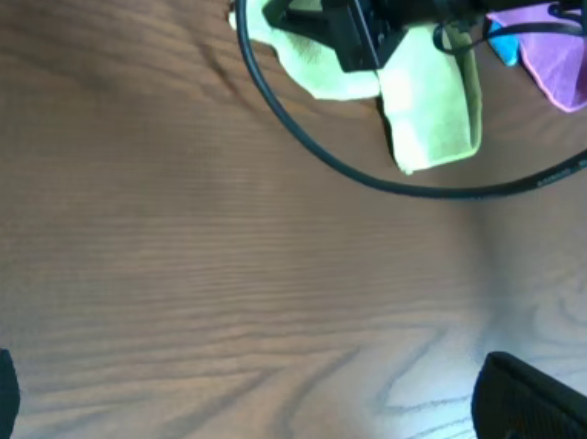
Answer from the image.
If the hand keeps moving straight where it points, how far until the fingertips are level with the cloth at <432, 115>? Tell me briefly. Still 0.365 metres.
Exercise: find the lateral displacement from the fingertips to the cloth at <432, 115>. Tell me briefly. Roughly 0.172 metres right for the cloth at <432, 115>.
